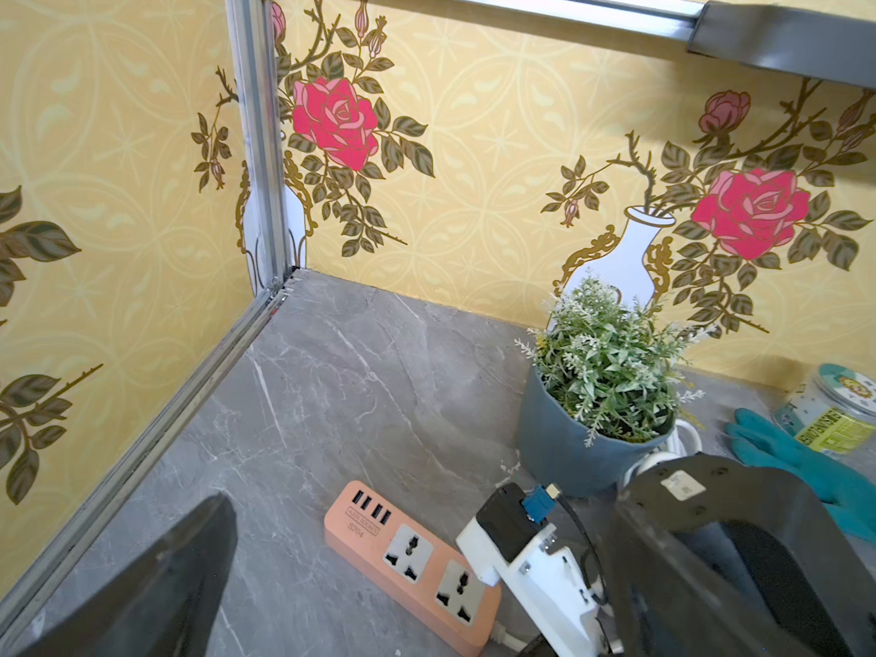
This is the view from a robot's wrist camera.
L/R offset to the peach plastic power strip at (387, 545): Left: 21 mm.
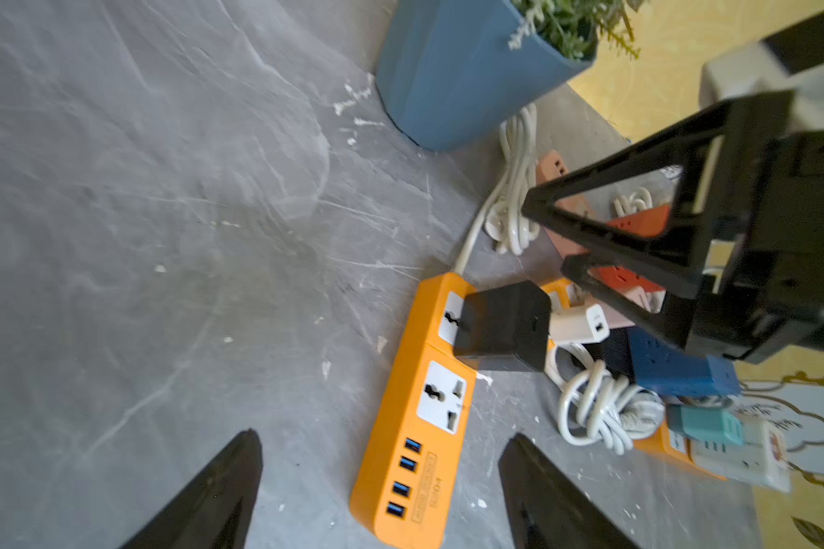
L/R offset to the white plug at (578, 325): Right: 160 mm.
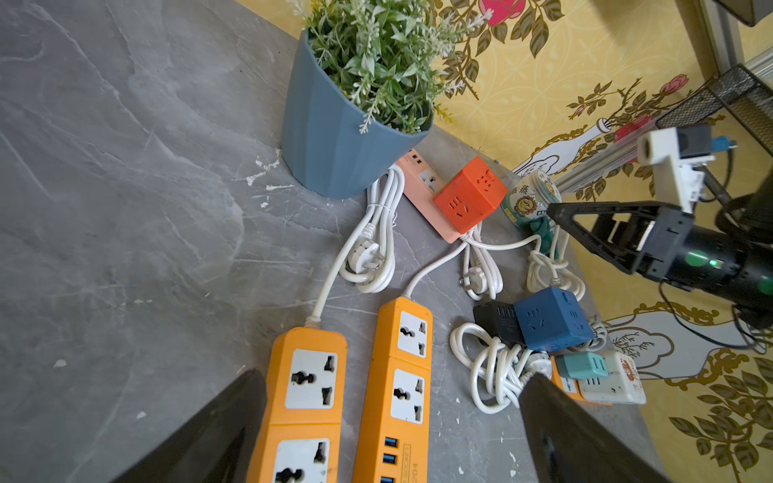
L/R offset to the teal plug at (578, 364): Right: 250 mm.
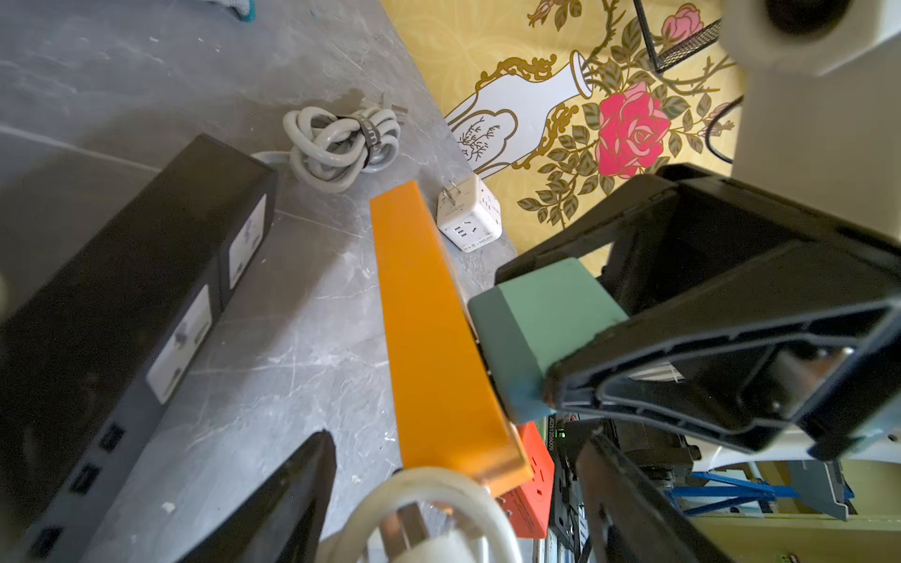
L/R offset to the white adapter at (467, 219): Right: 16 mm.
